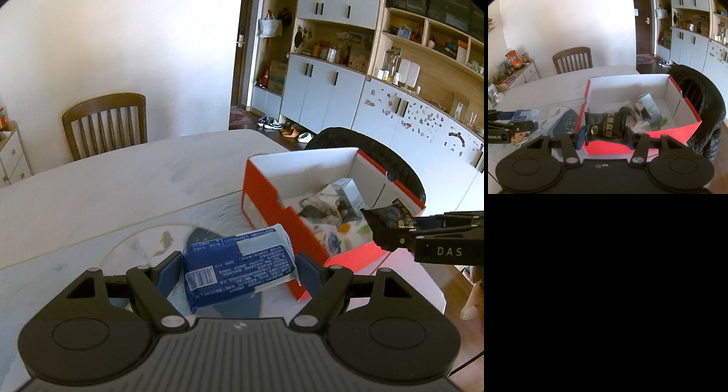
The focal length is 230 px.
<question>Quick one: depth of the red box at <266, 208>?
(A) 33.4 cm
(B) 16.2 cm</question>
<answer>A</answer>
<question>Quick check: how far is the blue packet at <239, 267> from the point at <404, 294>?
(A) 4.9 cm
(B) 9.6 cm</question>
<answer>B</answer>
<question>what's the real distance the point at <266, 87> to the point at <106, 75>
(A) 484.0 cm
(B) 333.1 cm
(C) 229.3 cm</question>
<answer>C</answer>
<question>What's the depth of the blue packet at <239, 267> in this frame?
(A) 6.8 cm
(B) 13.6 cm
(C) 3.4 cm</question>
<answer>B</answer>
